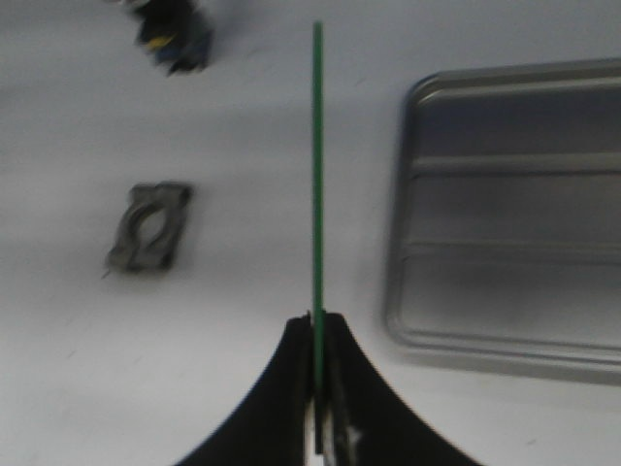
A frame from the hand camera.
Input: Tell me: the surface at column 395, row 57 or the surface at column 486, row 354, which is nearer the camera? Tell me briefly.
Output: The surface at column 486, row 354, by the look of it.
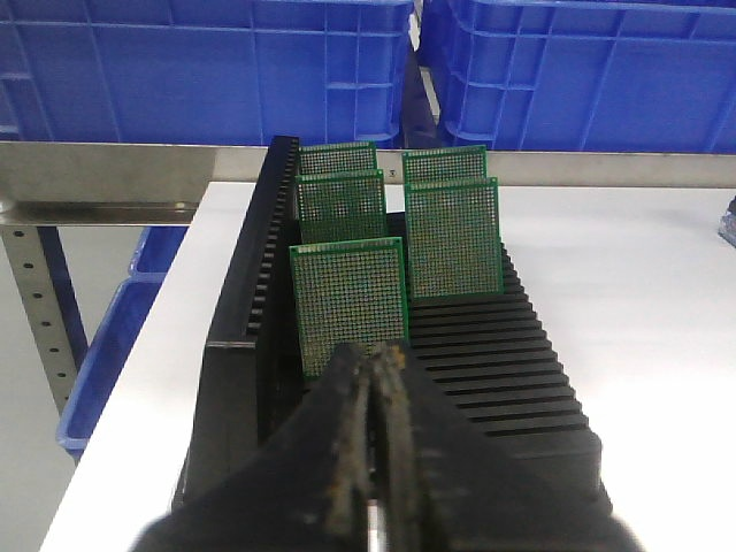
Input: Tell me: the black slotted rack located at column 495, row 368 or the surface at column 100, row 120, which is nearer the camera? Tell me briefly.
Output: The black slotted rack located at column 495, row 368, by the look of it.
